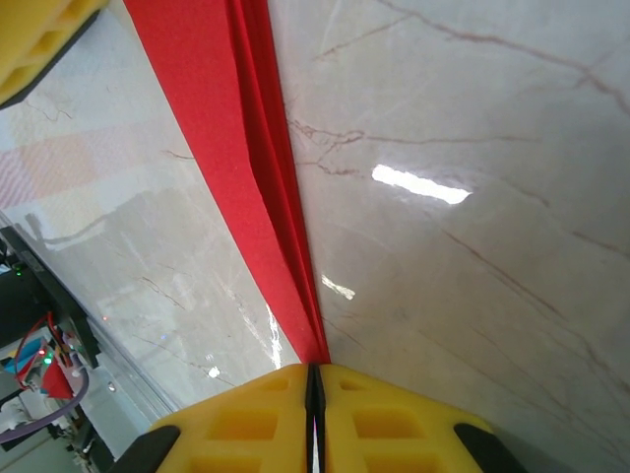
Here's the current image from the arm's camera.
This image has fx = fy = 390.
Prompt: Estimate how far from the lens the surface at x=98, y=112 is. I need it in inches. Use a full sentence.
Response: The surface at x=98, y=112 is at a depth of 4.8 inches.

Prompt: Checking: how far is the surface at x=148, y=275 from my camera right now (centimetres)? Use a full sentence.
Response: The surface at x=148, y=275 has a depth from the camera of 15.4 centimetres.

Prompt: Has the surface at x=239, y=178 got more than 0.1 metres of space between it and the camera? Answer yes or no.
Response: no

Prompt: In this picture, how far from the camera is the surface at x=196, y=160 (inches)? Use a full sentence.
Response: The estimated depth of the surface at x=196, y=160 from the camera is 3.5 inches.

